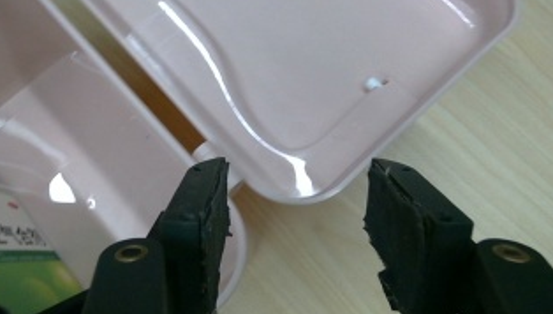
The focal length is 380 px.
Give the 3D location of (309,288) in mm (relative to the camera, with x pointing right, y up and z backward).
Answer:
(21, -86, -250)

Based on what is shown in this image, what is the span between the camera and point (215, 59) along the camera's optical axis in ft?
0.570

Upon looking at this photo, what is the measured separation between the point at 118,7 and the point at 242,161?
3.56 inches

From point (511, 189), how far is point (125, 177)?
0.266 metres

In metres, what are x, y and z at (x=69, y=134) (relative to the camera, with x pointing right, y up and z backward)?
(-0.150, 0.016, -0.271)

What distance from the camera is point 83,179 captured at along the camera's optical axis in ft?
0.868

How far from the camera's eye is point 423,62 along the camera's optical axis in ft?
0.610

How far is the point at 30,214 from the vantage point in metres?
0.259

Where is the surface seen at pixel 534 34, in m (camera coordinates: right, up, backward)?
(0.189, 0.090, -0.287)

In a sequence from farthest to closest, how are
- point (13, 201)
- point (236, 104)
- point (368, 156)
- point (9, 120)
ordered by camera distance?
point (9, 120)
point (13, 201)
point (236, 104)
point (368, 156)

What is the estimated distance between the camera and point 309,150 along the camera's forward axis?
16.1 cm

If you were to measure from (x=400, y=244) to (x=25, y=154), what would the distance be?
10.95 inches

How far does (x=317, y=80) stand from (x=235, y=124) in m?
0.048

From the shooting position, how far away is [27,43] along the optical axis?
25.1 cm

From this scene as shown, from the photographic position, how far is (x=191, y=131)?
10.65 inches

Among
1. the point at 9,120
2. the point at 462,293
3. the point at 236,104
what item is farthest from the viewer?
the point at 9,120

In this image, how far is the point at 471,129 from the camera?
272mm

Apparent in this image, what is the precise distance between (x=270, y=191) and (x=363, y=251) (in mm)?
143

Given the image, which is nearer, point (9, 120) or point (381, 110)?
point (381, 110)

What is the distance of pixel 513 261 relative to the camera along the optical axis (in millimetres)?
67

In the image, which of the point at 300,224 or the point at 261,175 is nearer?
the point at 261,175

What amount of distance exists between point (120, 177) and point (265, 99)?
143 millimetres

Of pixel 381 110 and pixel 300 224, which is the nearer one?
pixel 381 110
